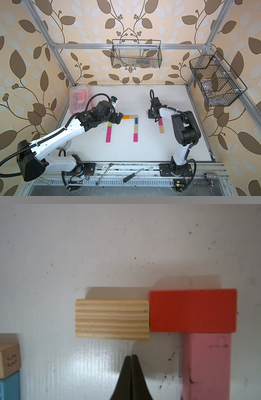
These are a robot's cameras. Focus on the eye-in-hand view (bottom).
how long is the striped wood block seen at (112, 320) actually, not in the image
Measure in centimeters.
I'd put the striped wood block seen at (112, 320) at 6.2 centimetres.
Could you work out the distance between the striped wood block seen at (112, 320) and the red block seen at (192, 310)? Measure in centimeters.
They're about 6.5 centimetres apart.
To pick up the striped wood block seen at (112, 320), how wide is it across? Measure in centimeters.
Looks like 3.1 centimetres.
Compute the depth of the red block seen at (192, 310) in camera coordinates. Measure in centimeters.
Depth: 8.6 centimetres.
